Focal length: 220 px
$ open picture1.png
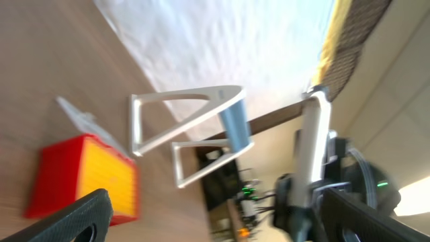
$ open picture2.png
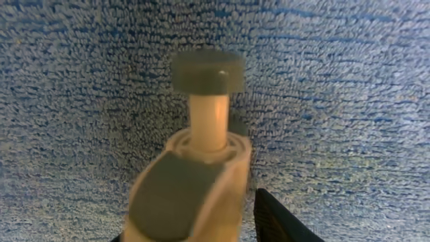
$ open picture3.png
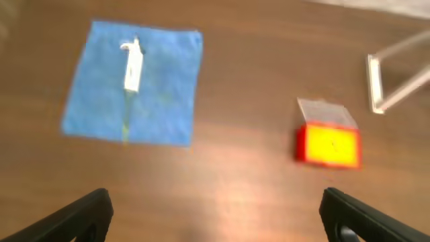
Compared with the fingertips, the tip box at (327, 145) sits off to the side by 23.0 centimetres to the right.
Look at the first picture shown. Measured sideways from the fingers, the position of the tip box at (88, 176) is 14.2 centimetres to the left.
